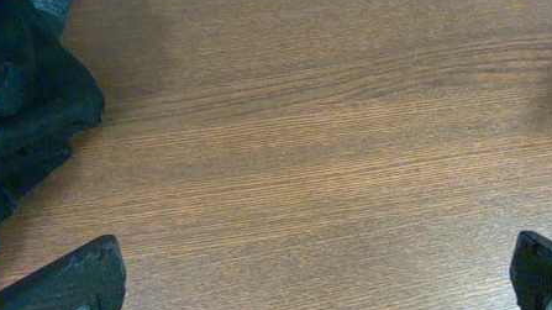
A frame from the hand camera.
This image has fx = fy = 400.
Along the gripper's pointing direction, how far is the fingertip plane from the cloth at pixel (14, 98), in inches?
The cloth at pixel (14, 98): 5.6 inches.
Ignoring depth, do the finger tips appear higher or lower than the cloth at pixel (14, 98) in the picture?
The finger tips are lower in the picture.
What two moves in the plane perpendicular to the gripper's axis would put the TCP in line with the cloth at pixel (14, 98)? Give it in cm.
Move the gripper 18.0 centimeters left and 2.2 centimeters down.
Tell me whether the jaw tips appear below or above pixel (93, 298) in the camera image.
In the camera image, the jaw tips are above pixel (93, 298).
